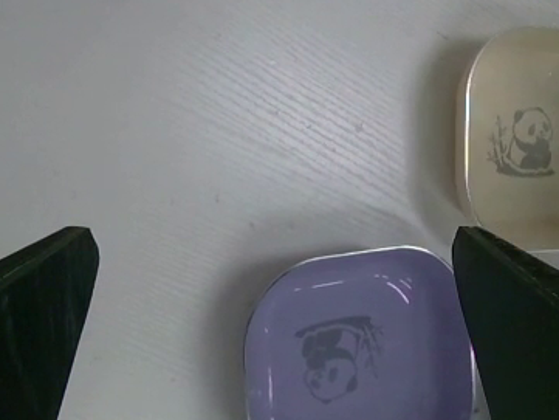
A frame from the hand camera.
Q1. Should a person facing the camera turn left to look at the cream panda plate at (x=550, y=101)?
Options: no | yes
A1. yes

Q2. Is a left pan the correct fix for the cream panda plate at (x=550, y=101) being off-centre?
Options: no | yes
A2. no

